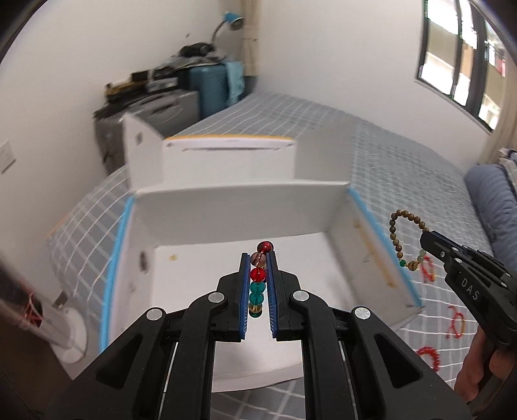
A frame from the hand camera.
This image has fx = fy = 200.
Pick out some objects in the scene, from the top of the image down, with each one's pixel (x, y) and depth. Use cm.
light blue towel: [235, 69]; 89.1 cm
blue suitcase: [211, 82]; 80.1 cm
gray suitcase: [169, 113]; 68.6 cm
white cardboard box: [198, 204]; 27.2 cm

